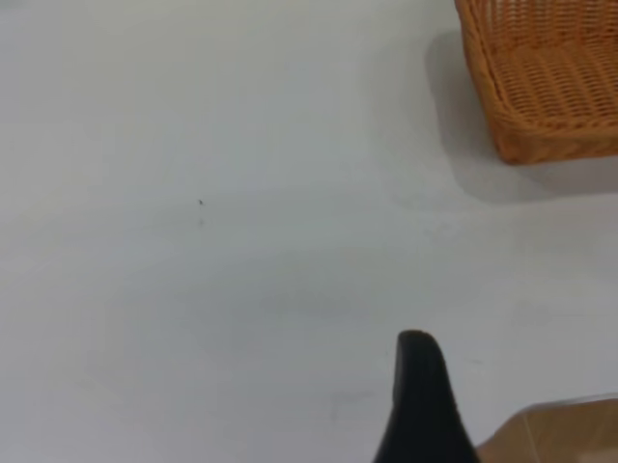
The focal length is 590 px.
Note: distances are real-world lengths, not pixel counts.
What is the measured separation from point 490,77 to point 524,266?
151 millimetres

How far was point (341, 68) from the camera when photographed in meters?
0.580

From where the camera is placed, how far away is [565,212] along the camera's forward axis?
19.52 inches

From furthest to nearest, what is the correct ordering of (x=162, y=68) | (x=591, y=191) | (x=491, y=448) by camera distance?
(x=162, y=68)
(x=591, y=191)
(x=491, y=448)

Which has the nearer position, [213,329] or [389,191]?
[213,329]

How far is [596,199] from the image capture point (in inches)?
19.74

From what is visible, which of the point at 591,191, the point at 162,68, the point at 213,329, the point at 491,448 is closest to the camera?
the point at 491,448

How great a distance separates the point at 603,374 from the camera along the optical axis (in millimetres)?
431

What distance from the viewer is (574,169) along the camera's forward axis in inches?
20.30

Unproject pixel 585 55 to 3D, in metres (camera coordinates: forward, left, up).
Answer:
(0.563, -0.254, 0.173)

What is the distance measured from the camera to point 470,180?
0.513 metres

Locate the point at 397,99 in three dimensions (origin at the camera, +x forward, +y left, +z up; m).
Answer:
(0.560, -0.077, 0.131)

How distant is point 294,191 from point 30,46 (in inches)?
12.69

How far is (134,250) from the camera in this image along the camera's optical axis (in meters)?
0.487

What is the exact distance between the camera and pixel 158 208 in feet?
1.661

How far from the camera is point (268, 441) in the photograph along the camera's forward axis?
0.414m

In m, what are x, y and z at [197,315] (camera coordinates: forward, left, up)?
(0.459, 0.091, -0.060)

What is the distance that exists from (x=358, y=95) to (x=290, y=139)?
82 millimetres

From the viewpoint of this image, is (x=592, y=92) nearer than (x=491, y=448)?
No

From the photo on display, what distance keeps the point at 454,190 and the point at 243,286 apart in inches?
7.77

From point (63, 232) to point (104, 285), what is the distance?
0.065 meters

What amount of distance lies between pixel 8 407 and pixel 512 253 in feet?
1.305
